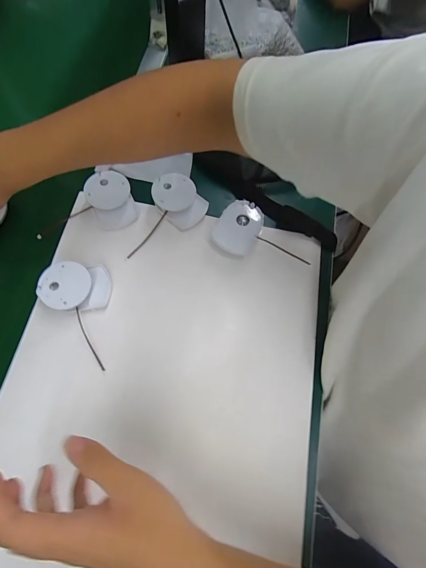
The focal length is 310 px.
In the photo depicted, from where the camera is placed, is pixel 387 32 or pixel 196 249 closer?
pixel 196 249

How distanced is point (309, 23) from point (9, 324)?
87.2cm

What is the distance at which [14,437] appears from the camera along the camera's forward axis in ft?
1.119

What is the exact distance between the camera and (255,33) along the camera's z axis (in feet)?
1.747

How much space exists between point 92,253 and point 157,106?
0.729 feet

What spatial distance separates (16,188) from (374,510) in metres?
0.514

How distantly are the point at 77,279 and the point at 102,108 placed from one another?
0.658ft

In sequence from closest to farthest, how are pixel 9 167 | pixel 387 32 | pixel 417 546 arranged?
pixel 417 546 < pixel 9 167 < pixel 387 32

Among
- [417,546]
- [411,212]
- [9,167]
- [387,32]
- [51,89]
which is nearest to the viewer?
[411,212]

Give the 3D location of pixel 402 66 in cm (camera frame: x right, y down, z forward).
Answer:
(12.2, -14.0, 19.9)

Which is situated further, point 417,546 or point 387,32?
point 387,32

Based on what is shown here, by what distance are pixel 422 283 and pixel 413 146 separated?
0.095m

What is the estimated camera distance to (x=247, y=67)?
0.261 meters

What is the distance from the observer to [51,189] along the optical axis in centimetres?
44.0

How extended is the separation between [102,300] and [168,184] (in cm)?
19.0

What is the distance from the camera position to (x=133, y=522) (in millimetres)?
215

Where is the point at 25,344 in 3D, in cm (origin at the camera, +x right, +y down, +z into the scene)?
(-23.4, 7.6, 38.5)

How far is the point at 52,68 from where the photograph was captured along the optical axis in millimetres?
890

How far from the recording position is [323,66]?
9.38 inches

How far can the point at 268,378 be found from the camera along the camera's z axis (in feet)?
1.355

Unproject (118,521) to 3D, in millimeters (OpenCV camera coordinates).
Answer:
(-65, 163, 212)

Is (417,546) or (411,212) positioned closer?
(411,212)

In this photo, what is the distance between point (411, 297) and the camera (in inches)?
8.97
